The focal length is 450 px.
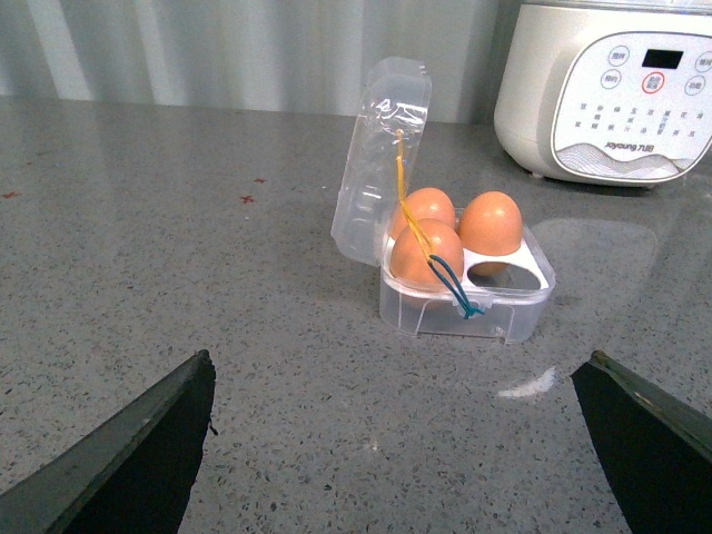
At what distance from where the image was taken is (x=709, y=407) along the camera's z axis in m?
0.220

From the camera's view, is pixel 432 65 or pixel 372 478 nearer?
pixel 372 478

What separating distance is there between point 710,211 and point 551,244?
20.5 cm

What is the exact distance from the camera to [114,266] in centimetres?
29.9

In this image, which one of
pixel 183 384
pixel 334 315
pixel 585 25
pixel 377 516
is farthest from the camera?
pixel 585 25

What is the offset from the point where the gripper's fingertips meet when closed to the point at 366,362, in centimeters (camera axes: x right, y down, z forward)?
(-0.3, 2.5, 13.3)

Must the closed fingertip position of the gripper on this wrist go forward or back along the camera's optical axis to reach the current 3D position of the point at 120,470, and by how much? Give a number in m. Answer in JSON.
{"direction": "back", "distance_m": 0.036}

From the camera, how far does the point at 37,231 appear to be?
336 millimetres

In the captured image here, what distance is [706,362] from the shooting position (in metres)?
0.248

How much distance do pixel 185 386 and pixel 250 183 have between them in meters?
0.374

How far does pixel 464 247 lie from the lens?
28.3 cm

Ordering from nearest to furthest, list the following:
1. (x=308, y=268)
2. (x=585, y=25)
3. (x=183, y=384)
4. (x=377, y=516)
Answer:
(x=183, y=384) → (x=377, y=516) → (x=308, y=268) → (x=585, y=25)

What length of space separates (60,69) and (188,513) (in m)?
0.760

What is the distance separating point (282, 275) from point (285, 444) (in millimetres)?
132

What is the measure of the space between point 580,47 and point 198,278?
375 millimetres

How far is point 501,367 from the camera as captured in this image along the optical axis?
23.6cm

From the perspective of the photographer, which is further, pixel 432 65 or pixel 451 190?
pixel 432 65

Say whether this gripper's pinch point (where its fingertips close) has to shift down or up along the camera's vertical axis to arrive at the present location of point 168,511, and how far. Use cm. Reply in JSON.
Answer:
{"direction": "down", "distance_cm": 2.2}

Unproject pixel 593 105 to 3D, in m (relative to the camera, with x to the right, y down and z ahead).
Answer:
(0.218, -0.155, 0.403)

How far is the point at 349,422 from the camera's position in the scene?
20.1cm

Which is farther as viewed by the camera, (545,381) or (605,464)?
(545,381)

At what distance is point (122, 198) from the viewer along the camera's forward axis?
393 millimetres

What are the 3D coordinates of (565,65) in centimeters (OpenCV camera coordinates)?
(19.1, -18.9, 39.9)

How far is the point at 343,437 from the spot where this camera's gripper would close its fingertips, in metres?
0.107

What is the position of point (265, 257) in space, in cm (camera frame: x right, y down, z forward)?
(-6.4, -1.2, 31.8)

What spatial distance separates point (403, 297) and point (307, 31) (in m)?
0.548

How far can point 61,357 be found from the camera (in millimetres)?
227
